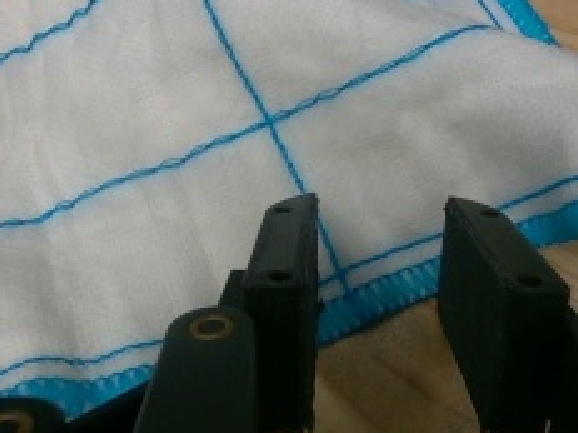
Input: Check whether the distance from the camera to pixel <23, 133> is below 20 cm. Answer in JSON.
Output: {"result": true}
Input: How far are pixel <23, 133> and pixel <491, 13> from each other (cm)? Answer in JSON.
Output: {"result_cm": 11.5}
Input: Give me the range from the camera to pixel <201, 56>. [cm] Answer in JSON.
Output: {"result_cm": 12.1}
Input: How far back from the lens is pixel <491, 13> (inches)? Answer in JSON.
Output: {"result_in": 5.5}
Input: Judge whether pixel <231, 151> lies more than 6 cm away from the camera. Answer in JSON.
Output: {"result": true}
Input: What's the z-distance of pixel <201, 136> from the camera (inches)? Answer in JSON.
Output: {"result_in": 4.3}
